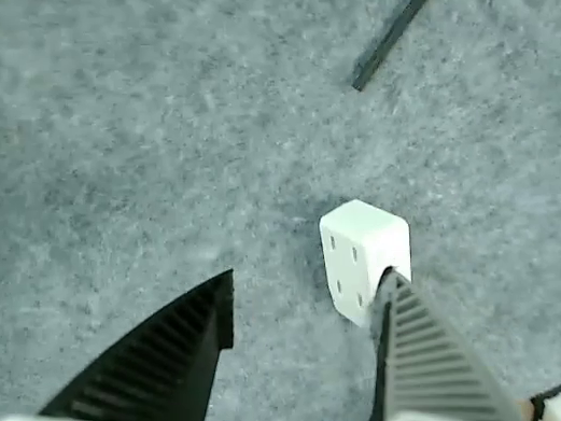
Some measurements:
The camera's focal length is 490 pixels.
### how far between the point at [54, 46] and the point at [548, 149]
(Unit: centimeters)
18.3 centimeters

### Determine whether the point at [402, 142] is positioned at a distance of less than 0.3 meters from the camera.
yes

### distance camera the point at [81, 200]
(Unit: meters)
0.188 meters

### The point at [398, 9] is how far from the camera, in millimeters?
165 millimeters

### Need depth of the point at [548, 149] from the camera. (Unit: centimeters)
19.0 centimeters

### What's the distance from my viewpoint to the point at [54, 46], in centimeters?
16.4 centimeters

